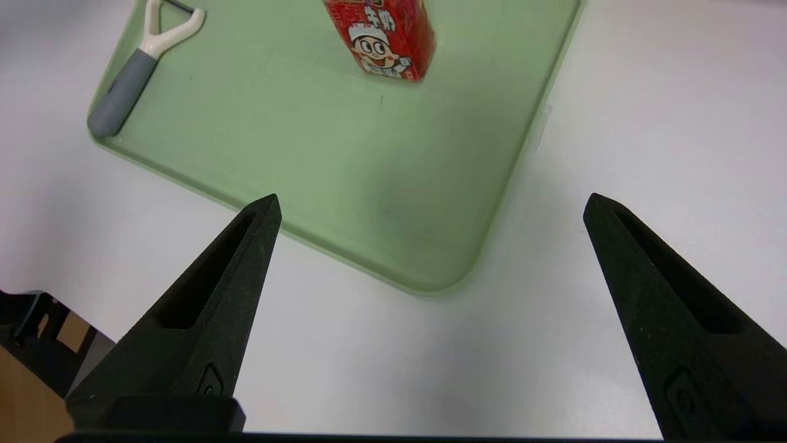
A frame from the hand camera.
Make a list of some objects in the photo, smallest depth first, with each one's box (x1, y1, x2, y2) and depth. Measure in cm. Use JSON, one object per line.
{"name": "red milk carton", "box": [325, 0, 435, 82], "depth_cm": 23.8}
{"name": "green tray", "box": [95, 0, 582, 295], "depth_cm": 27.1}
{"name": "gray handled peeler", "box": [87, 0, 205, 138], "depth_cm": 35.5}

